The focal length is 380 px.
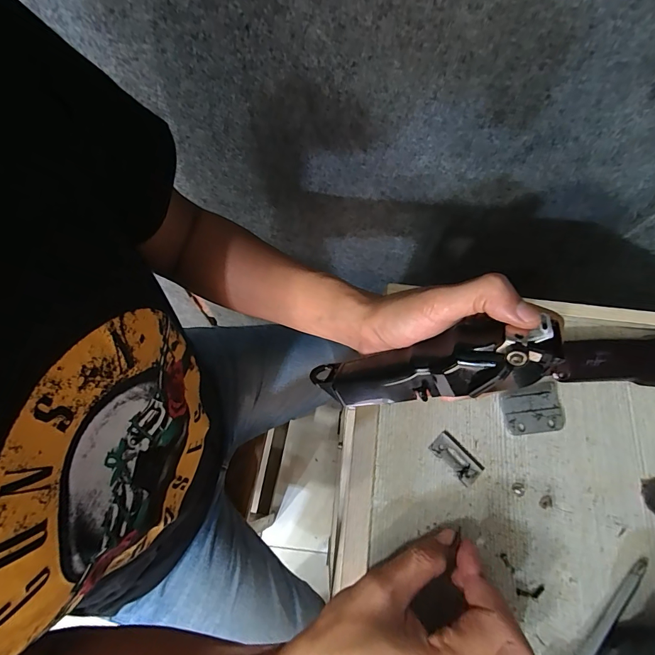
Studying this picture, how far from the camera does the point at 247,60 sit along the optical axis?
1.289ft

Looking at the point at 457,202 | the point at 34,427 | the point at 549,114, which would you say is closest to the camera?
the point at 34,427

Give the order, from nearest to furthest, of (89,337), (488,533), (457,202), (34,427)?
(34,427) < (89,337) < (488,533) < (457,202)

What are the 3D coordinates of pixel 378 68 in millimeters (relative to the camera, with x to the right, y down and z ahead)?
(51, -262, 388)

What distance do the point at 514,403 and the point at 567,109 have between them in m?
0.334

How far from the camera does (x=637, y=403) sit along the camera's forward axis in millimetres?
315

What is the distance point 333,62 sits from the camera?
387mm

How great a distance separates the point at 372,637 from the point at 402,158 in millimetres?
485

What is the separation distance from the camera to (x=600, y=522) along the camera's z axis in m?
0.286

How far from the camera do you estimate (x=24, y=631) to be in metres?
0.234

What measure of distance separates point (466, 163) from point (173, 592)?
684 mm

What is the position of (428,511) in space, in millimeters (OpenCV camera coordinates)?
(76, 138, 288)

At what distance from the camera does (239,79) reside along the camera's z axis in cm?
41.2

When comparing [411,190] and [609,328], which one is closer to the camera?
[609,328]

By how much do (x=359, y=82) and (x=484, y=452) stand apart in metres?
0.383

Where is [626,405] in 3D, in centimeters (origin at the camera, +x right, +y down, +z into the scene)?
(24.6, 6.4, 31.4)

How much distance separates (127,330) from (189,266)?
0.164m

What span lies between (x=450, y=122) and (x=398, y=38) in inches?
4.51

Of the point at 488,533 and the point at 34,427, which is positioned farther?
the point at 488,533

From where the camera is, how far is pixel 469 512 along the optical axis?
287 mm

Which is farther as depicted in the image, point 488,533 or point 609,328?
point 609,328

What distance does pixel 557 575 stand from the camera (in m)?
0.273

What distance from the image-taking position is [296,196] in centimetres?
58.2
